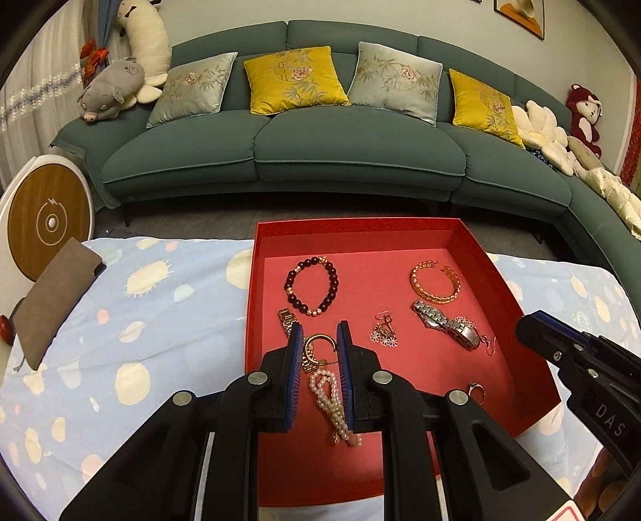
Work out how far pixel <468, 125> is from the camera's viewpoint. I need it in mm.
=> 853 mm
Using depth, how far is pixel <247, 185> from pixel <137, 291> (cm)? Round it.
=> 64 cm
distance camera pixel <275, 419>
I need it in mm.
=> 61 mm
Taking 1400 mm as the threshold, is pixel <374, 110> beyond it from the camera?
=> nope
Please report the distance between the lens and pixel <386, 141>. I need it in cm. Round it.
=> 68 cm
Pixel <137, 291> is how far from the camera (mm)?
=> 230 mm
